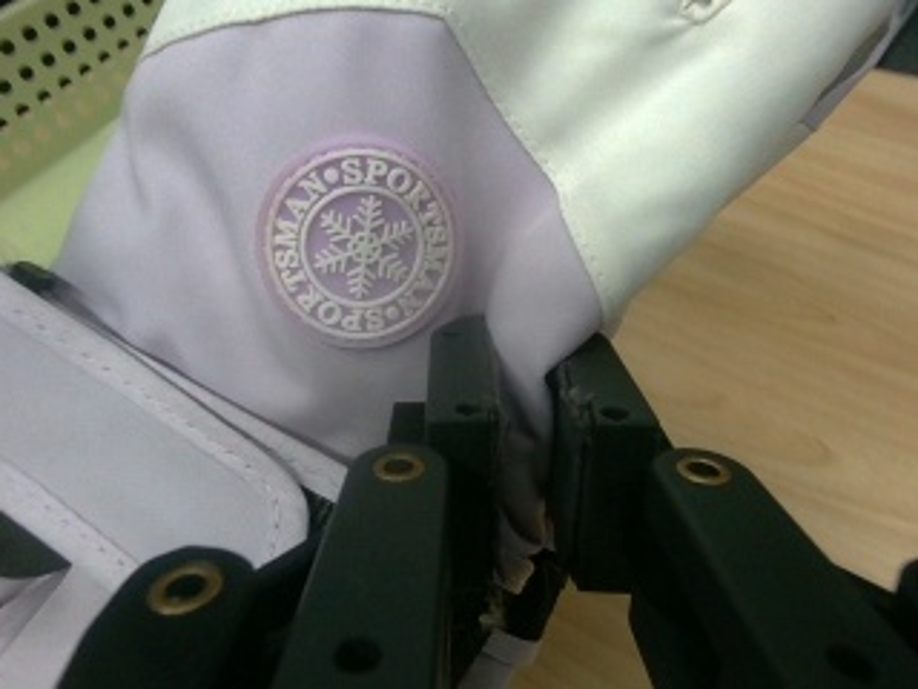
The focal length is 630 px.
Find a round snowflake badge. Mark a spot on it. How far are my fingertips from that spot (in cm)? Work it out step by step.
Where the fingertips would meet: at (501, 380), depth ~ 11.2 cm
Round snowflake badge: at (357, 245), depth ~ 9.1 cm
Ahead = object depth - fingertip depth = 9.1 - 11.2 = -2.1 cm
Right of the fingertips ~ -2.3 cm
Down from the fingertips ~ -2.1 cm
Distance = sqrt(ahead**2 + right**2 + down**2) = sqrt((-2.1)**2 + (-2.3)**2 + (-2.1)**2) = 3.8 cm
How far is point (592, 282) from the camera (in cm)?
9.1
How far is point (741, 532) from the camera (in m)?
0.06
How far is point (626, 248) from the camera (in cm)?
9.1
